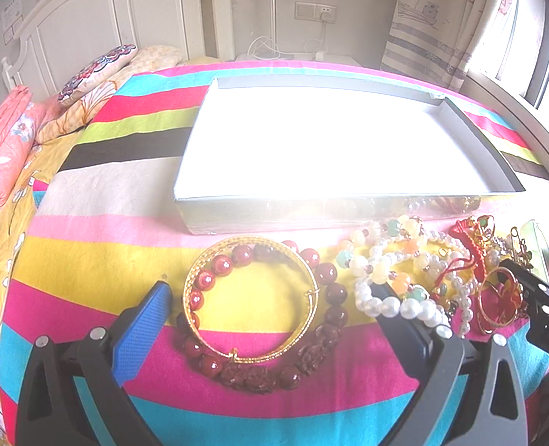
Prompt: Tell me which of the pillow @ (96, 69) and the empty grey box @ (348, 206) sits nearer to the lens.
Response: From the camera's viewpoint, the closer of the pillow @ (96, 69) and the empty grey box @ (348, 206) is the empty grey box.

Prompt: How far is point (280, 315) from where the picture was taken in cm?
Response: Point (280, 315) has a depth from the camera of 10.9 centimetres.

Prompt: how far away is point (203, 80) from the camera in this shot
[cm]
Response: The depth of point (203, 80) is 28.0 centimetres.

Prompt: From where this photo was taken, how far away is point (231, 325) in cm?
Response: Point (231, 325) appears at a camera distance of 10.6 centimetres.

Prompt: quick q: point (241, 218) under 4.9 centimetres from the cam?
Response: No.

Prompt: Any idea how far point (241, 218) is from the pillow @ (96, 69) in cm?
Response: The Euclidean distance from point (241, 218) to the pillow @ (96, 69) measures 87.0 centimetres.

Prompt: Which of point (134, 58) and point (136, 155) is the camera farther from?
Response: Ranking point (134, 58) and point (136, 155) by depth, the farther comes out as point (134, 58).

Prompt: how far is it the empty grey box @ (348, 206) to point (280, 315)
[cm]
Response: Measured in 3D, the distance from the empty grey box @ (348, 206) to point (280, 315) is 6.5 centimetres.

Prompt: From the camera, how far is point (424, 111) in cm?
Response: From the lens, point (424, 111) is about 23.3 centimetres away.

